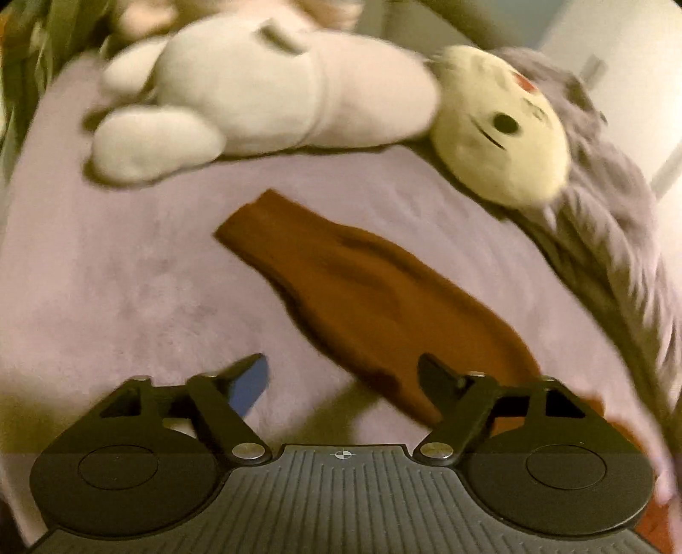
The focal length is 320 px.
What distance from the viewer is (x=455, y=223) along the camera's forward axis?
348mm

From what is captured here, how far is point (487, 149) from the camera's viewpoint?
38.9cm

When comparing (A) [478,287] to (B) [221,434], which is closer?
(B) [221,434]

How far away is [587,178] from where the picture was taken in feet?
1.622

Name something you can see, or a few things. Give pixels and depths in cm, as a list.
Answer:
- white plush toy [222, 93]: 18.4 cm
- lilac bed sheet [106, 277]: 14.1 cm
- shaggy grey blanket [605, 222]: 39.0 cm

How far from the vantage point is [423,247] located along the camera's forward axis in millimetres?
281

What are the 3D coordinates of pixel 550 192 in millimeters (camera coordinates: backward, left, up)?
(-402, -324, 142)

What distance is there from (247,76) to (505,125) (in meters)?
0.367

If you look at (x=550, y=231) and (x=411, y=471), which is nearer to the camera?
(x=411, y=471)

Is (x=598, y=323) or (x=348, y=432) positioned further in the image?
(x=598, y=323)

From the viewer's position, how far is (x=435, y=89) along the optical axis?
1.238 ft

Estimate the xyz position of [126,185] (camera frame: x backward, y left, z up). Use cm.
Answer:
(-18.1, 15.1, 7.0)

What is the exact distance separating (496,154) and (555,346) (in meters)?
0.269

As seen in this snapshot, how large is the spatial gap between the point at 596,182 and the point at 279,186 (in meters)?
0.659

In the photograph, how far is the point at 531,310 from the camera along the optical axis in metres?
0.319

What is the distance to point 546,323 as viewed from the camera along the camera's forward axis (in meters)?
0.319

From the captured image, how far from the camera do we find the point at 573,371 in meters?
0.290

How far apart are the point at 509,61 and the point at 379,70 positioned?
0.509m
